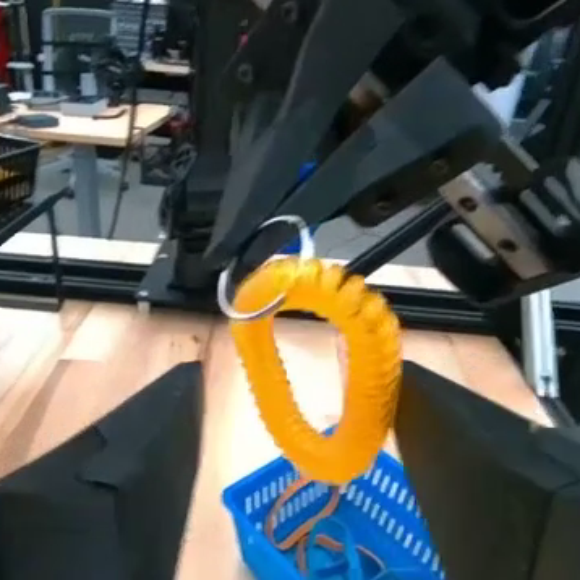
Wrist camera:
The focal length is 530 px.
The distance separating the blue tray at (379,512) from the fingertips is 11 in.
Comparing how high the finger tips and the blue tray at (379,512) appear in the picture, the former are higher.
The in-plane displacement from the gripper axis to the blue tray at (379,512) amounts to 3 in to the right and 8 in down.
